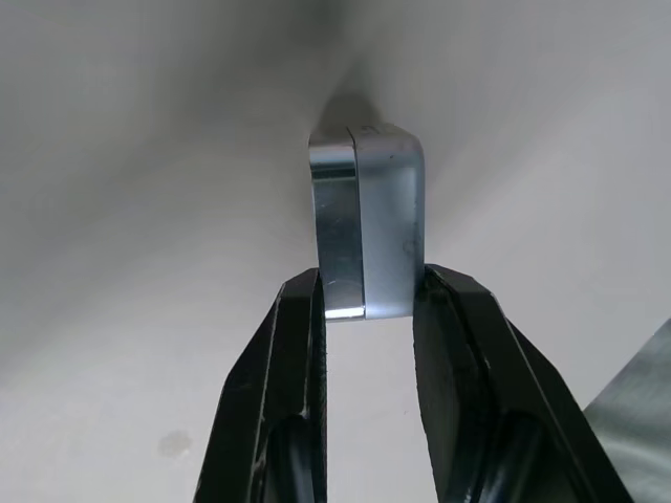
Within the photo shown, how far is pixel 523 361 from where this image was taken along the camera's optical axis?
0.063 m

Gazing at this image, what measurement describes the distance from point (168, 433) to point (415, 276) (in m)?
0.102

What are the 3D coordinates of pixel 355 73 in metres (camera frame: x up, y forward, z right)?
(0.050, 0.120, 0.007)

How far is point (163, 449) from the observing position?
13.8 cm

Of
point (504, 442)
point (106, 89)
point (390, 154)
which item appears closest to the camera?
point (504, 442)

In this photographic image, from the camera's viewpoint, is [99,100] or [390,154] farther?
[99,100]

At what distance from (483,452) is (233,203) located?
0.090 meters

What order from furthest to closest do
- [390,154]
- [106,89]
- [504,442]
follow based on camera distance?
[106,89], [390,154], [504,442]

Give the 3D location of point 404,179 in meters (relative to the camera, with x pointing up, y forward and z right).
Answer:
(0.014, 0.082, 0.015)

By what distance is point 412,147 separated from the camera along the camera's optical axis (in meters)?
0.082

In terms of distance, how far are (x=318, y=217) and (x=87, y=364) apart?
92 mm

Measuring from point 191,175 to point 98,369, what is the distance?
0.067 meters

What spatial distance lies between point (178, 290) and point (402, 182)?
0.076 metres

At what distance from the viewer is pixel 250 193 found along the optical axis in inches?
4.76

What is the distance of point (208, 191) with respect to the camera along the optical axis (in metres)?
0.119

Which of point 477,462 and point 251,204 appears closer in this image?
point 477,462

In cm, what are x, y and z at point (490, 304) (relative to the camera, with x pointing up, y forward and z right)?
(-1.0, 7.1, 2.7)

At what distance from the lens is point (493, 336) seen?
6.5 cm

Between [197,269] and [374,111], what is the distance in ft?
0.231

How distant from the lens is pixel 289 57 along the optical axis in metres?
0.114

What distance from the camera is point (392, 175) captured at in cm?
8.2

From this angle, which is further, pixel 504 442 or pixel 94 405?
pixel 94 405

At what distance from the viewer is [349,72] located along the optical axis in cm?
12.0
